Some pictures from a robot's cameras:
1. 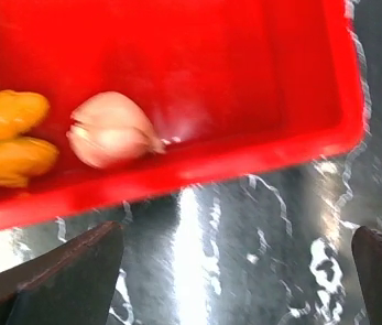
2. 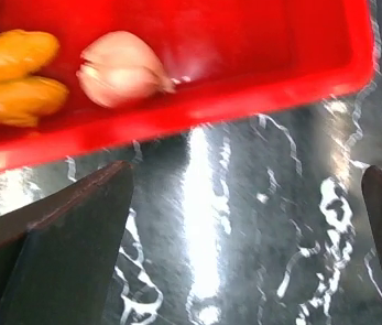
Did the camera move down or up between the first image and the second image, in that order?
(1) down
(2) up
1
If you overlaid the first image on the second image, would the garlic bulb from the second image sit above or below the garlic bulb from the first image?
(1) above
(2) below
1
